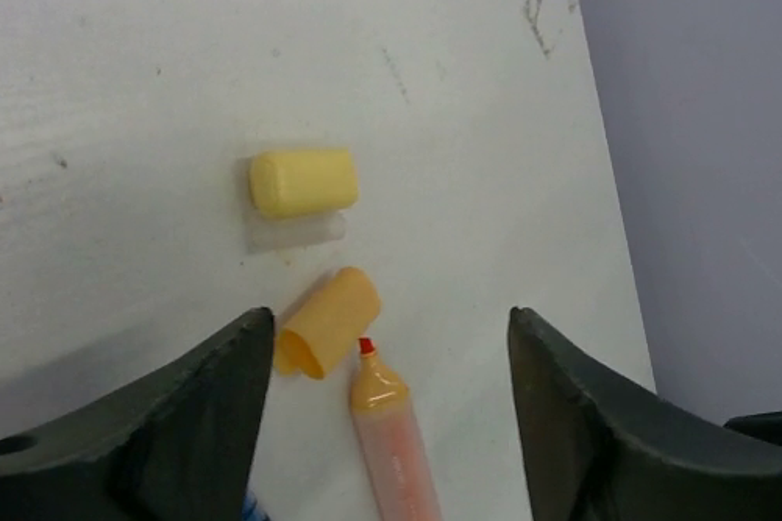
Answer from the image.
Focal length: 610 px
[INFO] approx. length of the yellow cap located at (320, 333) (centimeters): 4.2
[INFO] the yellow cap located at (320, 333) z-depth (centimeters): 21.2
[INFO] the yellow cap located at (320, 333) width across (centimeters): 2.5
